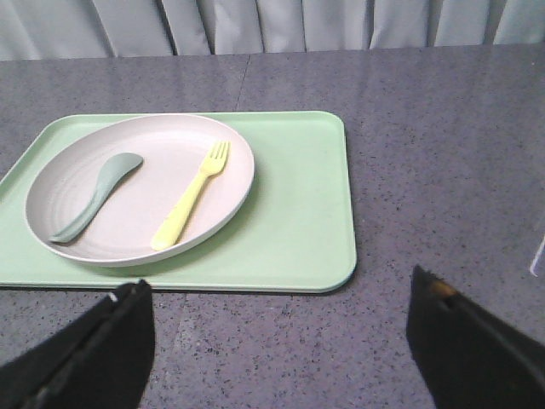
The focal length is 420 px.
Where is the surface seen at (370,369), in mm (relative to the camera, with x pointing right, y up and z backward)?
(71, -122, -296)

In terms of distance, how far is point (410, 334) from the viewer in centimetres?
11.6

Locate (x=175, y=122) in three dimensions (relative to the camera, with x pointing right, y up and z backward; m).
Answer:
(-0.113, 0.087, -0.504)

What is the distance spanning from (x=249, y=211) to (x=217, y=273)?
77 millimetres

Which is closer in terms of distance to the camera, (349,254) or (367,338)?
(367,338)

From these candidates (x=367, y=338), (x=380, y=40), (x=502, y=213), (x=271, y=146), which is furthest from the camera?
(x=380, y=40)

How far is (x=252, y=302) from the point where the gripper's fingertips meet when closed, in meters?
0.233

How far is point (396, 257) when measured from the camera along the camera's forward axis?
36.5 centimetres

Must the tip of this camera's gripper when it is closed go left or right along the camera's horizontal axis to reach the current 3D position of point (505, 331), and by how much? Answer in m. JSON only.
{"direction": "right", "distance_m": 0.043}

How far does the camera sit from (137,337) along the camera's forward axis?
10.5 centimetres

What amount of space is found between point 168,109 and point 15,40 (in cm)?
35.6

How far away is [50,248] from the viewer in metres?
0.360

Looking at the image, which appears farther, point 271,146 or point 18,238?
point 271,146

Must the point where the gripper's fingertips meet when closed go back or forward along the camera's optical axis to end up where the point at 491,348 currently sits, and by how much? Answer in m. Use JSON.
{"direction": "back", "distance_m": 0.040}

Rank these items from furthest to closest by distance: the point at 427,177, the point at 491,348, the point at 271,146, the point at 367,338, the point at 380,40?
1. the point at 380,40
2. the point at 271,146
3. the point at 427,177
4. the point at 367,338
5. the point at 491,348

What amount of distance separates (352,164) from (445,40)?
35.0cm

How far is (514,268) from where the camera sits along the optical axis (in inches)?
13.71

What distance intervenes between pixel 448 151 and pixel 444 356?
0.416 meters

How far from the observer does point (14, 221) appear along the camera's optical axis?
0.431 metres

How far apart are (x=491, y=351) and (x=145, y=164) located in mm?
446

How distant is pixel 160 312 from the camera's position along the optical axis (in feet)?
1.121

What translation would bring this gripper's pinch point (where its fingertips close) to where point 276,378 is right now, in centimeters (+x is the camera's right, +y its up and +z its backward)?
(0.2, -9.7, -18.0)

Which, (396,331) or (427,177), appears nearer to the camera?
(396,331)

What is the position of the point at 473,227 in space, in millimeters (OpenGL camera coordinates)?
(186, -30, -384)

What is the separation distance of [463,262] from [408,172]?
123 mm

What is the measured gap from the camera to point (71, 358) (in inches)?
3.04

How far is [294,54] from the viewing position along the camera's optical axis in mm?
685
